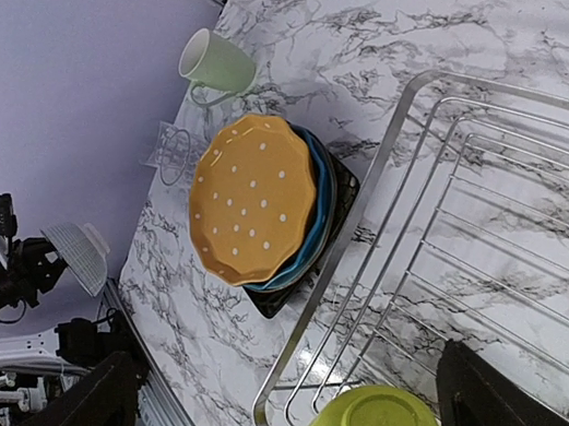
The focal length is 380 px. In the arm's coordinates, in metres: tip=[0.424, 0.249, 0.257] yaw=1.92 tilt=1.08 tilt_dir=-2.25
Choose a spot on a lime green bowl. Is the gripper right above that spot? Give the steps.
Lime green bowl: at (372, 416)
Where the gripper would land: (492, 329)
Gap right in the image ≈ -0.070 m
Gap up in the image ≈ -0.054 m
Image right, in the arm's axes = (cos(yaw), sin(yaw)) = (cos(1.92), sin(1.92)) = (-0.342, 0.940)
Image up, in the arm's axes = (-sin(yaw), cos(yaw)) = (-0.940, -0.342)
Move = gap right · image right + gap up · image up = -0.070 · (-0.342, 0.940) + (-0.054) · (-0.940, -0.342) = (0.075, -0.047) m
New position = tip + move = (0.424, 0.249) + (0.075, -0.047) = (0.499, 0.202) m
Length of the move = √(0.075² + (-0.047)²) = 0.089 m
Lined up (within 0.02 m)? 0.089 ≥ 0.02, so no
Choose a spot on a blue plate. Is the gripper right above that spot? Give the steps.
Blue plate: at (303, 260)
Where the gripper would land: (492, 329)
Gap right in the image ≈ -0.167 m
Gap up in the image ≈ 0.082 m
Image right, in the arm's axes = (cos(yaw), sin(yaw)) = (cos(1.92), sin(1.92)) = (-0.342, 0.940)
Image up, in the arm's axes = (-sin(yaw), cos(yaw)) = (-0.940, -0.342)
Move = gap right · image right + gap up · image up = -0.167 · (-0.342, 0.940) + 0.082 · (-0.940, -0.342) = (-0.020, -0.185) m
New position = tip + move = (0.424, 0.249) + (-0.020, -0.185) = (0.404, 0.064) m
Length of the move = √((-0.020)² + (-0.185)²) = 0.186 m
Lined up (within 0.02 m)? 0.186 ≥ 0.02, so no
